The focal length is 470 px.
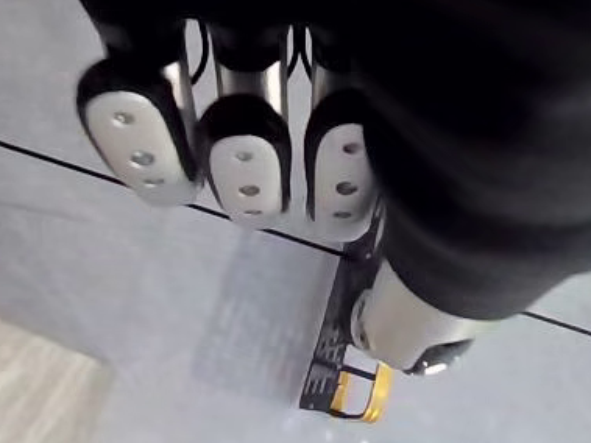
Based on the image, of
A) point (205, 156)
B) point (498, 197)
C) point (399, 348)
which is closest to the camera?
point (498, 197)

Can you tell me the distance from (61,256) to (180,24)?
1.469 ft

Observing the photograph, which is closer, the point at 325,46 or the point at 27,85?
the point at 325,46

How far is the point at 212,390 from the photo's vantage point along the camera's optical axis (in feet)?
1.54

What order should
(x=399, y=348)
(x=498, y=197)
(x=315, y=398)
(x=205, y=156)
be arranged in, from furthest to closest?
(x=315, y=398) → (x=399, y=348) → (x=205, y=156) → (x=498, y=197)

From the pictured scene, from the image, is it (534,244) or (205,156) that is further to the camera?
(205,156)

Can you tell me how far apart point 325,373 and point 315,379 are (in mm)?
18

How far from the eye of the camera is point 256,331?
49.6cm

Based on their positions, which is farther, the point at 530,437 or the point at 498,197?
the point at 530,437

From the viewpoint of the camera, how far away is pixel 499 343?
0.52 metres

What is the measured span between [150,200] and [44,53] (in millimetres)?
518

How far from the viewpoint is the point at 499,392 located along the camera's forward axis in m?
0.50

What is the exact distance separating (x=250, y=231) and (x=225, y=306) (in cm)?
8.7

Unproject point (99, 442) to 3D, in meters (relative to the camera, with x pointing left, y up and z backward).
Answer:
(0.179, -0.202, -0.433)

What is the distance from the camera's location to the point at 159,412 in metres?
0.45

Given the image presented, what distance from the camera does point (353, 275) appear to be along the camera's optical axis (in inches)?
17.87

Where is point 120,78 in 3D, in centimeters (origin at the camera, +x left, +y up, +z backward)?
(3.1, 2.5, -8.5)

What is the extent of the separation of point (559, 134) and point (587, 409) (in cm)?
57.1

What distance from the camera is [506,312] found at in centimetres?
10.7

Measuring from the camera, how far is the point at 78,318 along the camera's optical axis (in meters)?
0.46

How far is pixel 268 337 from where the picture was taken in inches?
19.55

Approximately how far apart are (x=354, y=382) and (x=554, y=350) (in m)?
0.24

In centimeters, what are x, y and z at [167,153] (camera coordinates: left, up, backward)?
(2.6, 1.4, -10.0)
